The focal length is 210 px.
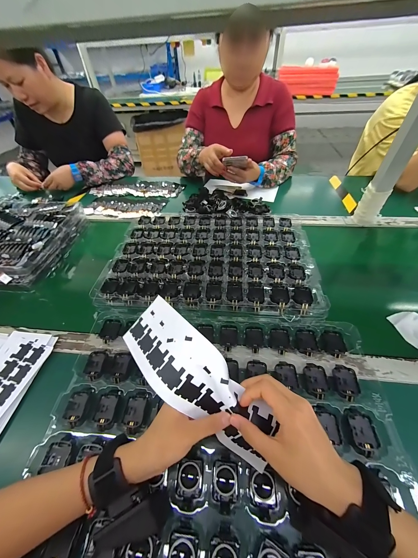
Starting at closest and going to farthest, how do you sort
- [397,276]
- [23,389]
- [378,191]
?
[23,389] → [378,191] → [397,276]

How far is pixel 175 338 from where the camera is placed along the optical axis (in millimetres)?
277

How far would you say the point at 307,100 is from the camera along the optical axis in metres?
2.022

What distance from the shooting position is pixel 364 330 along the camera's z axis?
106.0 centimetres

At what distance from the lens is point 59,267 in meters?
0.591

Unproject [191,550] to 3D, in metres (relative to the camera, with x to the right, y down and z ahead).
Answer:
(-0.020, 0.302, 0.234)

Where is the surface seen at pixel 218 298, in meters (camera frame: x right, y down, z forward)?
(0.019, 0.040, 0.435)

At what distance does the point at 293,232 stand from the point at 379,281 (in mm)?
716

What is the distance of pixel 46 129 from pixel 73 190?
1.098 ft

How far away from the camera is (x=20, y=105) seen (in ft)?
2.763

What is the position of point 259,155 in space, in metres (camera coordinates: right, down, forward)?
(0.200, -0.487, 0.828)

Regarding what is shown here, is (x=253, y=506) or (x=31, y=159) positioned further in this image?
(x=31, y=159)

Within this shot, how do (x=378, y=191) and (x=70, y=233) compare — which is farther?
(x=70, y=233)

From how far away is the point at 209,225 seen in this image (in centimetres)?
60.7

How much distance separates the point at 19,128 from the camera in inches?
35.71

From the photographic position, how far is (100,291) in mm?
456

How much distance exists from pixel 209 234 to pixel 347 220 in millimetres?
421

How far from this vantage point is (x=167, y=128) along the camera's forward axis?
7.162 feet

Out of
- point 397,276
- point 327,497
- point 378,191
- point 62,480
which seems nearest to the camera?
point 327,497

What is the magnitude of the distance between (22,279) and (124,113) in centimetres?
249.8

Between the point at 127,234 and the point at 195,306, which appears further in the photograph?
the point at 127,234

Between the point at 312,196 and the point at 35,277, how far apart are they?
995mm

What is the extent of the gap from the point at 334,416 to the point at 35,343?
1.742 ft
